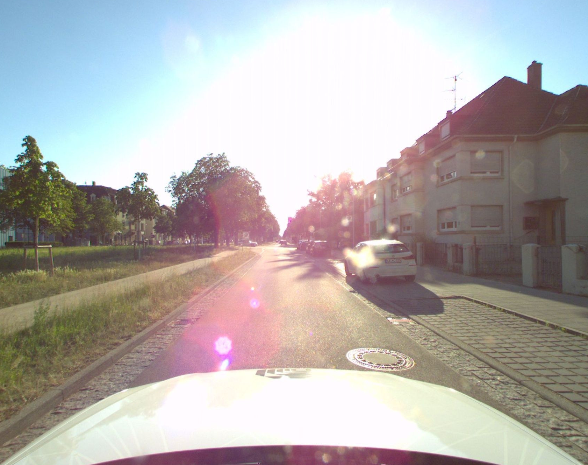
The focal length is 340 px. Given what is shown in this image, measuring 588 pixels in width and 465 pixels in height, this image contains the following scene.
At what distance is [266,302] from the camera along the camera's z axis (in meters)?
8.01

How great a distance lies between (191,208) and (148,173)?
18367 mm

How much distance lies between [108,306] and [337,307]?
4.80 meters

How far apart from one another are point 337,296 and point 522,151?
1687 cm

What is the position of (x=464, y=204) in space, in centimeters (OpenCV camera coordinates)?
(949, -153, 1944)

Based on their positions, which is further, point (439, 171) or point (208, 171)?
point (208, 171)

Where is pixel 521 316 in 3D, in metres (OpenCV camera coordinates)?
(4.29, 1.57, 6.57)

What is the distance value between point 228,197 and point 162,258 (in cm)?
2005

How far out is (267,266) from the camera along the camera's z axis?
18490 millimetres

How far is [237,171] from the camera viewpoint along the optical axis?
38.7 metres

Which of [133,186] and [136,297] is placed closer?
[136,297]

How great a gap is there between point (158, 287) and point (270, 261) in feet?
44.1

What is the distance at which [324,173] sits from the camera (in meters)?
68.3

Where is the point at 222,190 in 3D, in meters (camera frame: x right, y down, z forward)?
(-8.08, -4.57, 37.75)

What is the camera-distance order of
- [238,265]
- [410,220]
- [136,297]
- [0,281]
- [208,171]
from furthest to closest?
1. [208,171]
2. [410,220]
3. [238,265]
4. [0,281]
5. [136,297]

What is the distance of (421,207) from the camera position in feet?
79.8

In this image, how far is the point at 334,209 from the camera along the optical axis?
213ft

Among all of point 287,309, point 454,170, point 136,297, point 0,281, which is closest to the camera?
point 287,309

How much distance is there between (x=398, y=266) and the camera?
1115 centimetres

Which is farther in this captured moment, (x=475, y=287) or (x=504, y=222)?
(x=504, y=222)

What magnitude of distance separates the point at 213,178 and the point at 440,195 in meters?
24.3

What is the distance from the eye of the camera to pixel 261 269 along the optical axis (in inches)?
669

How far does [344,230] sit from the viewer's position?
155ft
